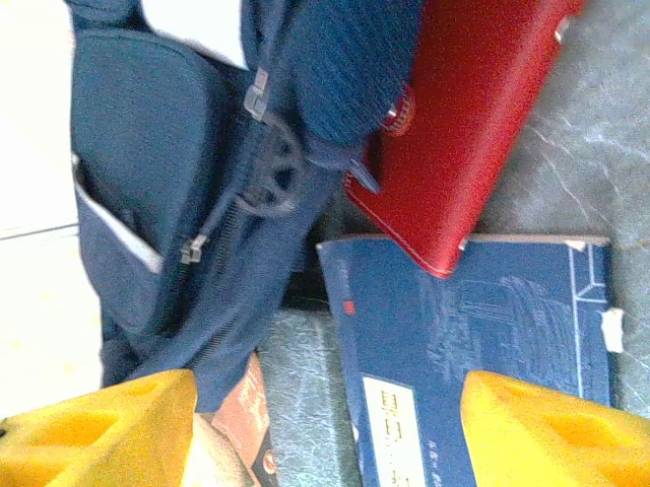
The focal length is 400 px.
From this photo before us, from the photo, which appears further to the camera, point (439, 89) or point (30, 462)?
point (439, 89)

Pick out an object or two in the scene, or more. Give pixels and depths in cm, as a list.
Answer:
- navy book (488, 315): 15.5 cm

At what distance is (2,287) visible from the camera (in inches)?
27.62

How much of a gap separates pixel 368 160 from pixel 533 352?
3.93 inches

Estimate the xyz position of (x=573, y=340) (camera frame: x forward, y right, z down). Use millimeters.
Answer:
(132, 82, 34)

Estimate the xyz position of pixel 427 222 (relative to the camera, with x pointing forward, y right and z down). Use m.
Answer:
(0.154, 0.038, -0.007)

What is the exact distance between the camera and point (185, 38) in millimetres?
189

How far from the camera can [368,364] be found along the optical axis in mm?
212

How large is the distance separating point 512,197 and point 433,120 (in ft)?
0.133

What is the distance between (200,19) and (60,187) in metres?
0.659

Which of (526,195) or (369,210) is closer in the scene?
(526,195)

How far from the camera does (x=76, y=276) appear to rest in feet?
2.511

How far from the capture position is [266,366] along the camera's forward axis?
0.854 ft

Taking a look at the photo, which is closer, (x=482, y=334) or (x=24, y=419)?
(x=24, y=419)

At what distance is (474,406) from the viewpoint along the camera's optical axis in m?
0.086

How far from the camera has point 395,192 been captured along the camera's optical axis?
0.167 m

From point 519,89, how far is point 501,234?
0.054 meters

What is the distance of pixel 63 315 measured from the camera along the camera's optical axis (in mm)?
726
